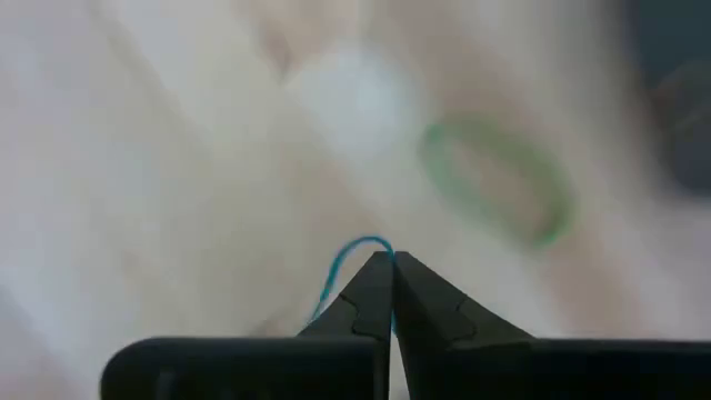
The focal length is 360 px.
**Does the camera see point (627, 207) at a greater distance than point (86, 105)?**
yes

**distance from camera to point (473, 29)? Give it in centimetres. Roughly is fine.**
15 cm

**How far does point (606, 29) lie from the point of view of this shot? Give it in centimetres. Roughly is fine.**
15 cm

**Range to point (471, 150)? Give it in centimetres. Roughly is fine.**
15 cm

**Estimate depth: point (641, 220). Give it in centimetres. Roughly is fine.**
16 cm

**What's the range from the camera to point (438, 368)? Give it in centimetres. Roughly is fine.**
6 cm

